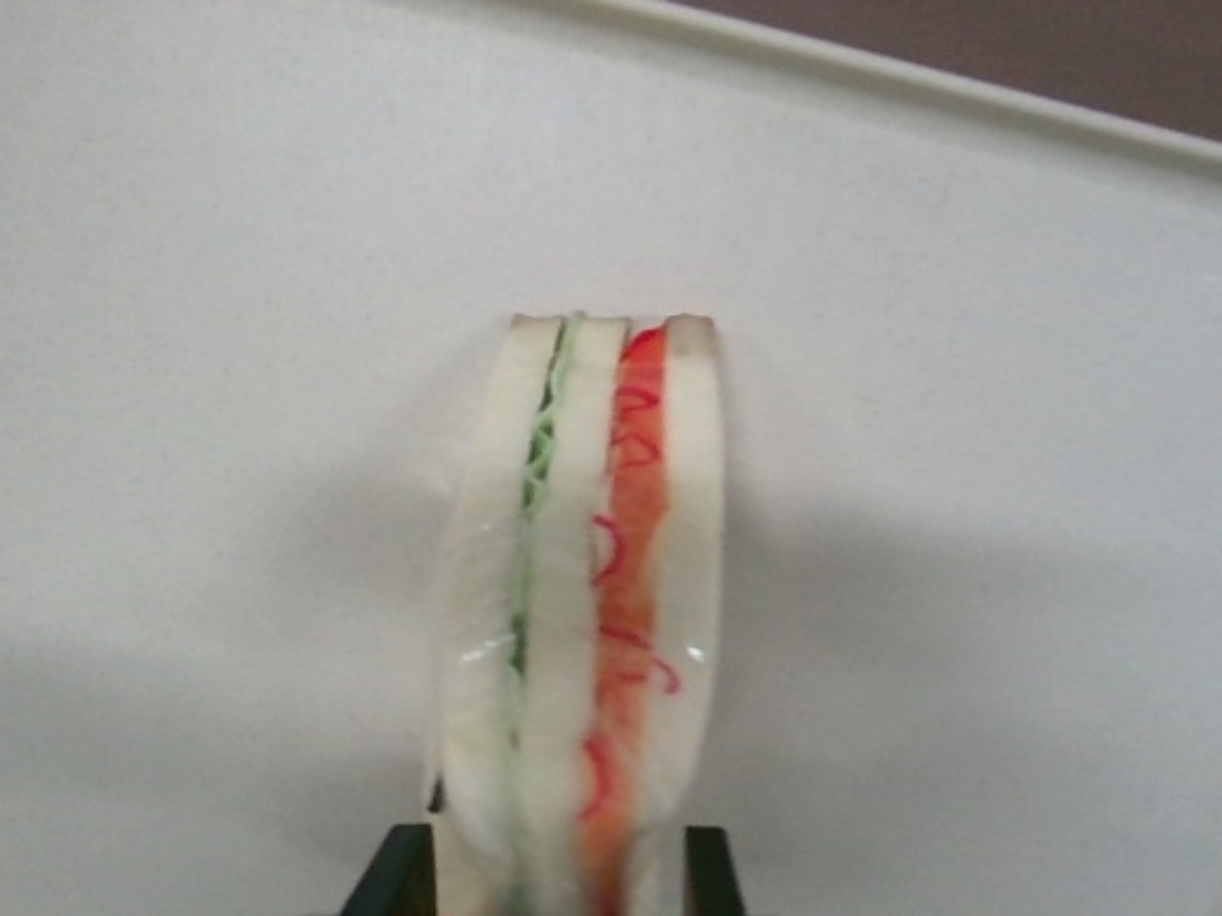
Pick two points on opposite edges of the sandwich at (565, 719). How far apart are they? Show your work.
True size ≈ 4.8 cm
Edge pixels: (429, 711), (704, 729)
Apparent size = sqrt((704 - 429)^2 + (729 - 711)^2) = 276 px
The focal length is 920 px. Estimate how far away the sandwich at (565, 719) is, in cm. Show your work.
Distance = focal length * true size / apparent size = 920 * 4.8 / 276 = 16.0 cm
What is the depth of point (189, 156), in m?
0.20
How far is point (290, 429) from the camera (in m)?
0.21
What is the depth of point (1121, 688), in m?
0.23
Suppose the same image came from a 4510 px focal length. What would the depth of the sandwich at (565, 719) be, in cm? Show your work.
Distance = focal length * true size / apparent size = 4510 * 4.8 / 276 = 78.4 cm
